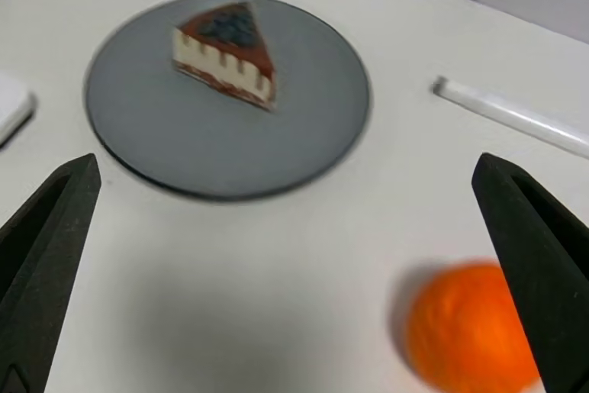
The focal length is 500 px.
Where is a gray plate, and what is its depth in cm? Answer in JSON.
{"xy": [223, 150], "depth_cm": 38.3}
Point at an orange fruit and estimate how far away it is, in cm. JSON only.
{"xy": [470, 354], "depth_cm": 25.7}
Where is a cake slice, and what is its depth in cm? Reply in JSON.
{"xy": [219, 43], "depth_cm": 38.3}
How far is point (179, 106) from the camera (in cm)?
40.7
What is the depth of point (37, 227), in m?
0.100
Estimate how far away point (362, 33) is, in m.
0.490
